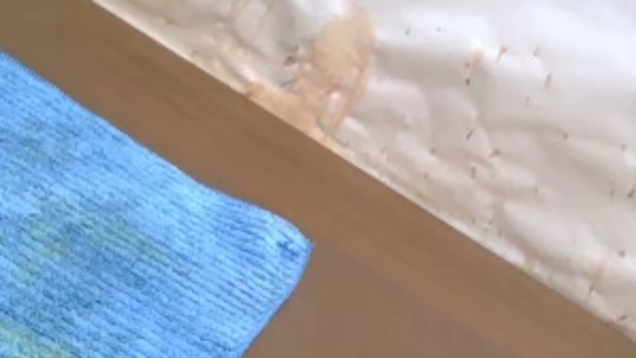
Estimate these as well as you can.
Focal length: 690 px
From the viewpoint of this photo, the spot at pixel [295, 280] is 17.2 inches away.
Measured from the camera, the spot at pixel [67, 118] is 18.2 inches away.
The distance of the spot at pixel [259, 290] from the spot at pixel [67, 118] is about 6.8 inches.
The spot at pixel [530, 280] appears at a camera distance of 24.2 inches.
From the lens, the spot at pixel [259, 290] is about 16.1 inches away.
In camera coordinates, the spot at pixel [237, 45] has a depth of 24.8 inches.
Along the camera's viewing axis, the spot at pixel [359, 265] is 19.4 inches out.
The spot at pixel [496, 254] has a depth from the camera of 24.6 inches.
